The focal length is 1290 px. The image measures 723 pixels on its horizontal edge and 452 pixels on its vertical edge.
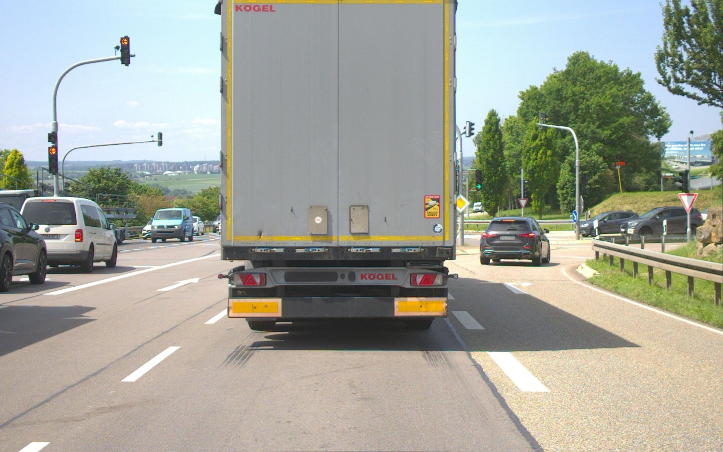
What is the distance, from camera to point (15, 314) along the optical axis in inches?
734

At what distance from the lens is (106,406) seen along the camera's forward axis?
10.1 meters

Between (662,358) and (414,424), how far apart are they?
5.28 metres

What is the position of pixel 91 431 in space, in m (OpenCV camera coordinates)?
(-1.84, 1.44, 8.89)

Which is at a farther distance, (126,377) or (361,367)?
(361,367)

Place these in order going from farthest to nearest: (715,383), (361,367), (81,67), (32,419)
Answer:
(81,67) → (361,367) → (715,383) → (32,419)

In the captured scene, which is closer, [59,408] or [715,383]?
[59,408]

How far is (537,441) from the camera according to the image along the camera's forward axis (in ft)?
28.6

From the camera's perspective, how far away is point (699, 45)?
30.7m

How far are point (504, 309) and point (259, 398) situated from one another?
10517 mm

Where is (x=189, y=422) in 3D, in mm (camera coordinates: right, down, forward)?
(-1234, 1452, 9376)

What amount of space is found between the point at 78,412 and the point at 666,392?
5.03 metres

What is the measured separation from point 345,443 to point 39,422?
234 cm

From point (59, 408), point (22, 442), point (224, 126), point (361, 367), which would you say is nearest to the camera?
point (22, 442)

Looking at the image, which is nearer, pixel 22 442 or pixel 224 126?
pixel 22 442

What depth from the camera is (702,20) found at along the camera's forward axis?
3050 centimetres

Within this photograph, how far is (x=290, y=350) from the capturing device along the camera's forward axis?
1417 centimetres

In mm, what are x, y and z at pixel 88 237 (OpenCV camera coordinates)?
(-6491, 378, 30942)

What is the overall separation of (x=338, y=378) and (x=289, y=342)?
3.26 meters

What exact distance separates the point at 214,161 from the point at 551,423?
5.40 metres

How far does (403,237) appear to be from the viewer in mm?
13763

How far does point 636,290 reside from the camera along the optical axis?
24.9m

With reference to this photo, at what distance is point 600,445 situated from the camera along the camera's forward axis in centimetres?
863
